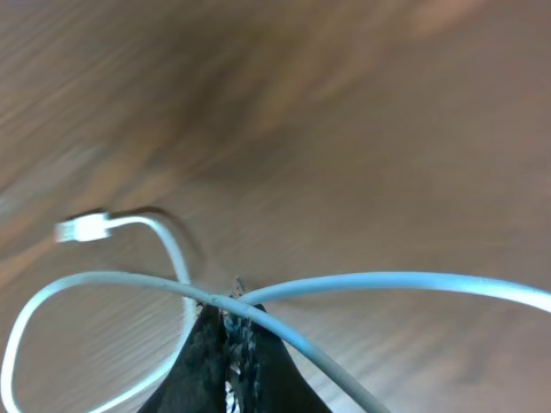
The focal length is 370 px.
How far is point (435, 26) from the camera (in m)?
0.22
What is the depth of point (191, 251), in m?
0.21
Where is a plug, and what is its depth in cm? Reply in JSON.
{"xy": [84, 228], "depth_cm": 21.7}
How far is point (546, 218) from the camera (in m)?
0.21
